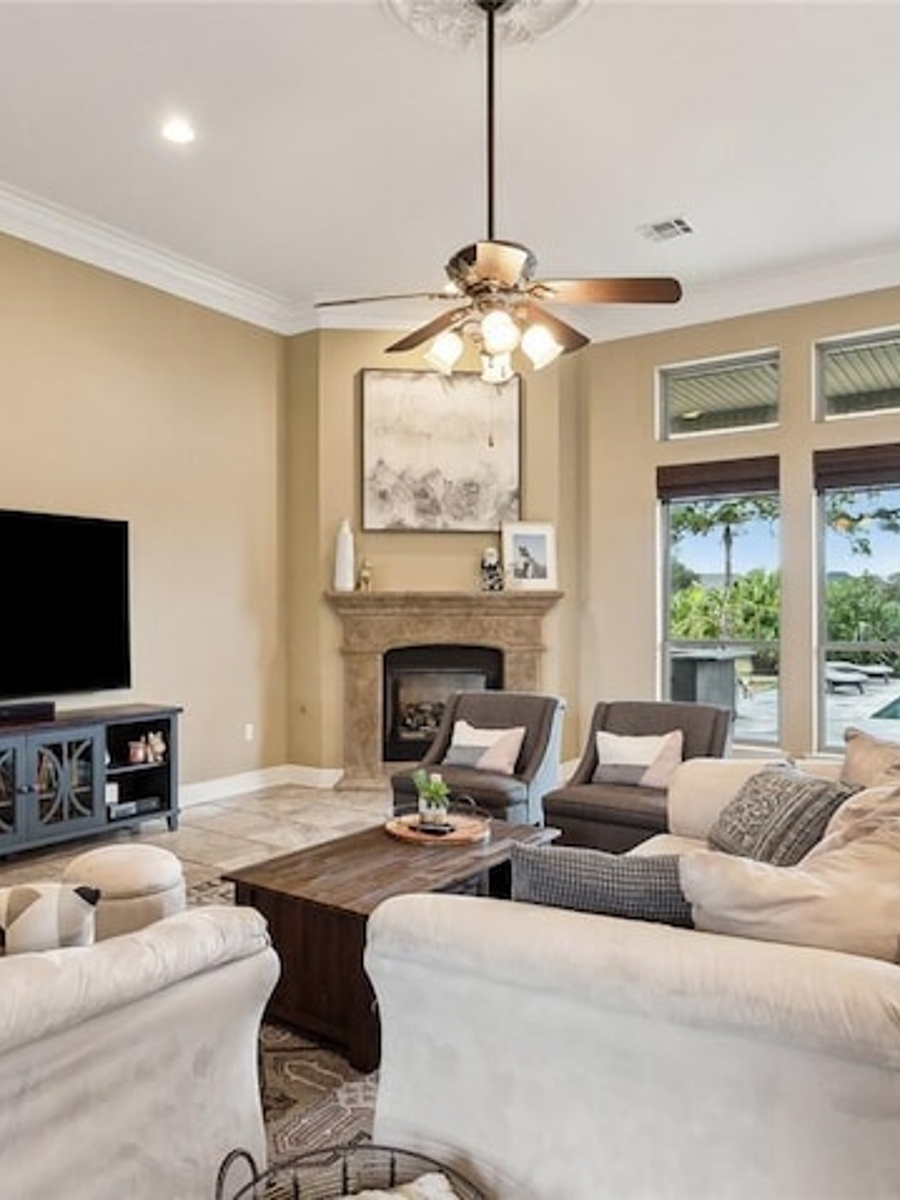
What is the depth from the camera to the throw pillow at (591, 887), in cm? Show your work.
Opposite edges: (510, 869), (683, 891)
Real size across the view ≈ 35.3 cm
Size in pixels = √((683 − 510)² + (891 − 869)²) = 174 px
Focal length ≈ 870 px
Distance = focal length × real size ÷ size in pixels = 870 × 35.3 ÷ 174 = 176.5 cm
